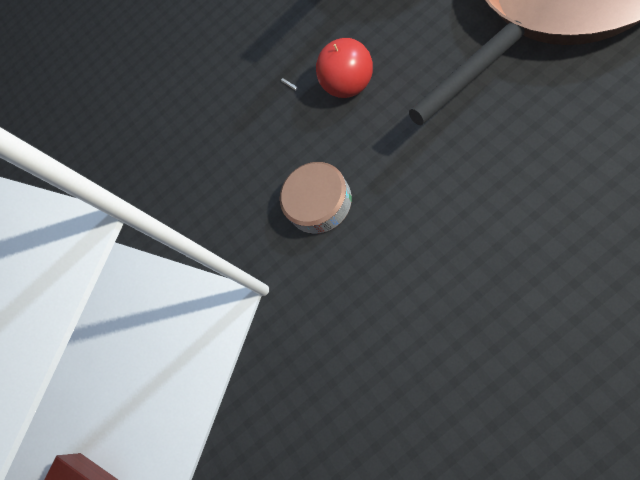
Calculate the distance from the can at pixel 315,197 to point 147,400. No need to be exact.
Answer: 322 mm.
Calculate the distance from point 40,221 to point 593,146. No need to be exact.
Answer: 549 mm.
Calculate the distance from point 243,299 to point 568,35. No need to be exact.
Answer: 480 mm.
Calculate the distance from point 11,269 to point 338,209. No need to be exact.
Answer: 326 mm.
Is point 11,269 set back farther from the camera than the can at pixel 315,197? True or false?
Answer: False.
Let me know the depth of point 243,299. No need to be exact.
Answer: 583 mm.
